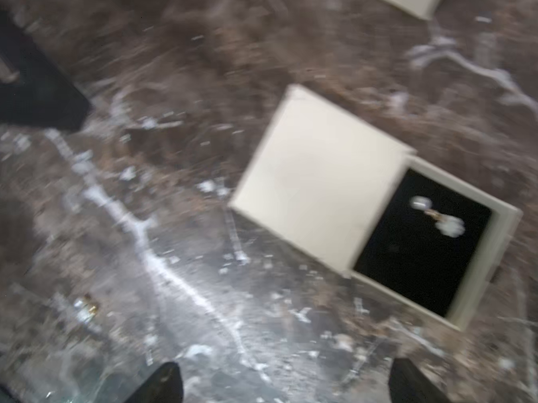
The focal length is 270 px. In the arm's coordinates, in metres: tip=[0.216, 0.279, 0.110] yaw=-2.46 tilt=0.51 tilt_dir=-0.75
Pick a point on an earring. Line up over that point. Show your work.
Earring: at (450, 225)
Spot straight below the gripper: (299, 304)
Offset right in the picture ≈ 0.095 m
Offset up in the picture ≈ 0.053 m
Picture right, in the arm's axes = (cos(yaw), sin(yaw)) = (cos(-2.46), sin(-2.46)) = (-0.777, -0.630)
Picture up, in the arm's axes = (-sin(yaw), cos(yaw)) = (0.630, -0.777)
Move = offset right * picture right + offset up * picture up = 0.095 * (-0.777, -0.630) + 0.053 * (0.630, -0.777) = (-0.040, -0.101) m
Goal = tip + move = (0.216, 0.279) + (-0.040, -0.101) = (0.176, 0.178) m
Length of the move = sqrt((-0.040)^2 + (-0.101)^2) = 0.109 m
Lined up to begin with (within 0.02 m)? 0.109 >= 0.02, so no
